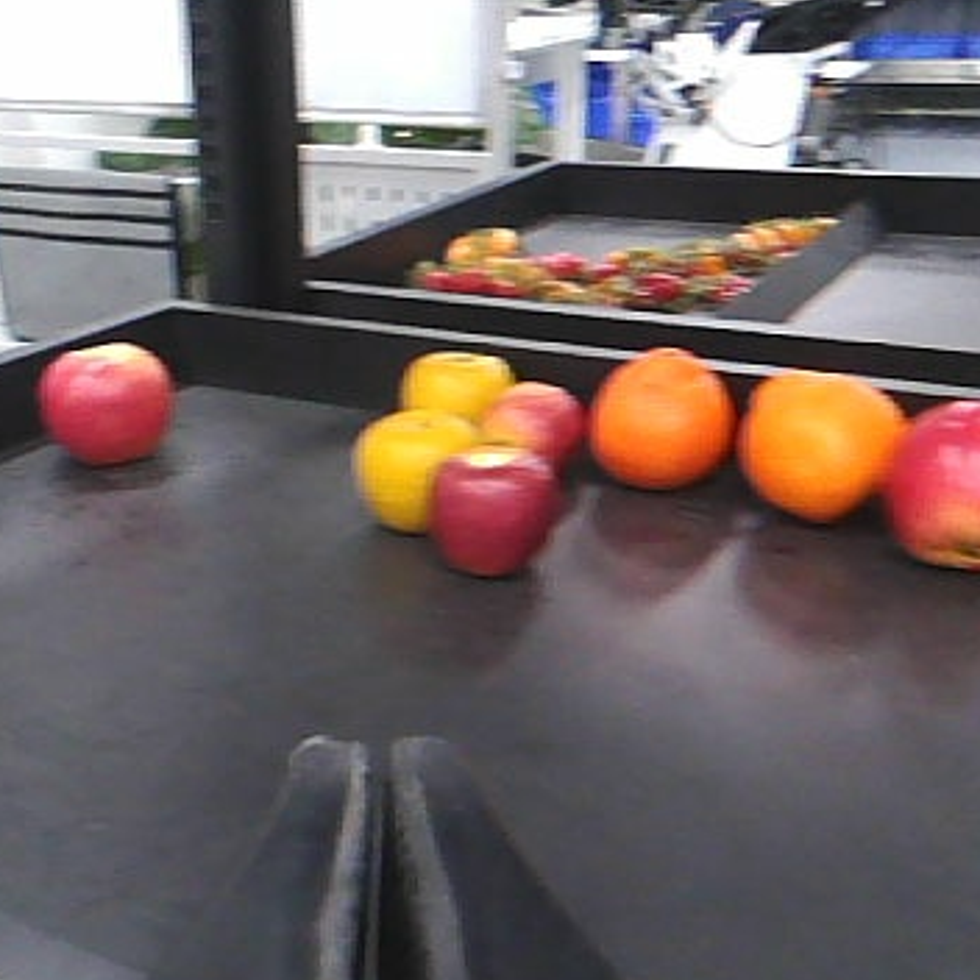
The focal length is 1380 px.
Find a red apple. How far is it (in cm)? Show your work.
Location: (978, 474)
Endpoints: (977, 402), (977, 569)
Apparent size = 569 - 402 = 167 px
Physical size ~ 9.7 cm
Distance = focal length * physical size / apparent size = 1380 * 9.7 / 167 = 80.2 cm
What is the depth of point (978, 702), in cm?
68.2
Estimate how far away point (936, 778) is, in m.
0.621
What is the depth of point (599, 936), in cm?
52.9
